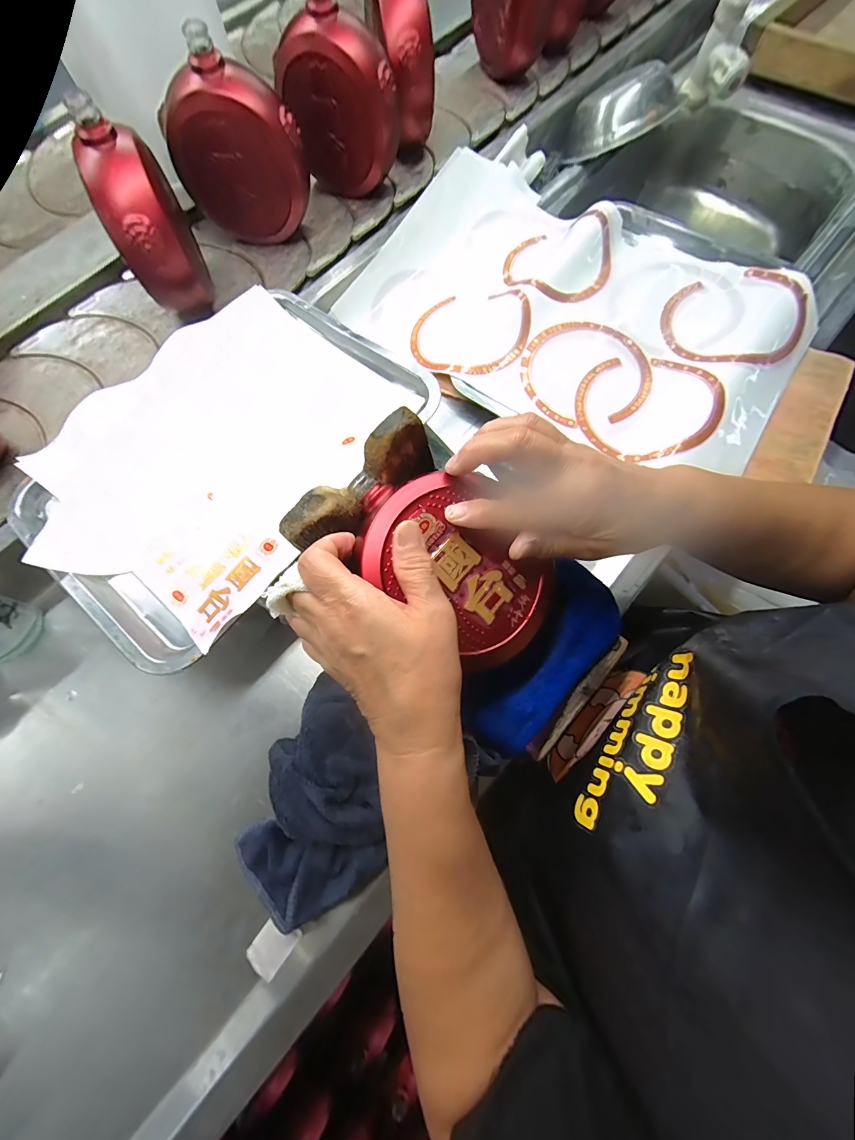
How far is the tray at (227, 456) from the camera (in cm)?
36.8
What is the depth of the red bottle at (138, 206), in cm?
38.9
